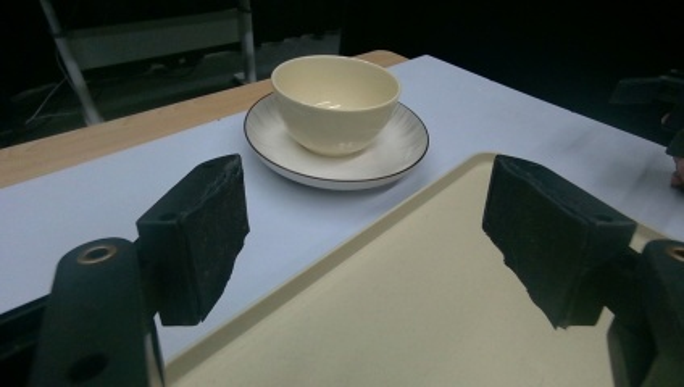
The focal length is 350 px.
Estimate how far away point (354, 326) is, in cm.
22.1
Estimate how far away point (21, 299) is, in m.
0.217
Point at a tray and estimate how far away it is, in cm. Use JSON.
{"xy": [408, 312], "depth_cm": 23.3}
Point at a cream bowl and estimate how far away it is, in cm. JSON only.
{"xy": [336, 92], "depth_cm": 38.5}
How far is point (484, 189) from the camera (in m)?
0.338
